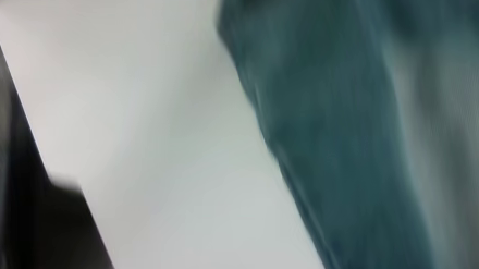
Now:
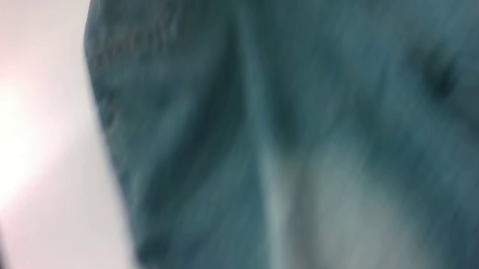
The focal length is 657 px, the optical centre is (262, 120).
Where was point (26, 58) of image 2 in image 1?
[100, 50]
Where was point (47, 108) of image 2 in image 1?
[123, 94]
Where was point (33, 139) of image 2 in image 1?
[112, 124]
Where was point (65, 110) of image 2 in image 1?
[141, 95]
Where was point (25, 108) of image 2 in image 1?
[103, 96]
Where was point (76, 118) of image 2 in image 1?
[151, 102]
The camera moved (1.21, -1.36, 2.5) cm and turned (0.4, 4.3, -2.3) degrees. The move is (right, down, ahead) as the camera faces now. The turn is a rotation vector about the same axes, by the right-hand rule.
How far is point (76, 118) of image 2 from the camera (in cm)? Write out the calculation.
In image 1: (151, 102)
Lens distortion: small
With the camera's turn undone = (151, 102) rotated by (-0.4, -4.3, 2.3) degrees = (100, 101)
Disparity in x = 100 - 76 = 24 px
Pixels from centre = 100 - 262 = -162 px
Depth = (focal length · move right - pixels from centre · move ahead) / disparity = (657 · 1.21 - (-162) · 2.5) / 24 = (794.97 - (-405)) / 24 = 1199.97 / 24 = 50.0 cm
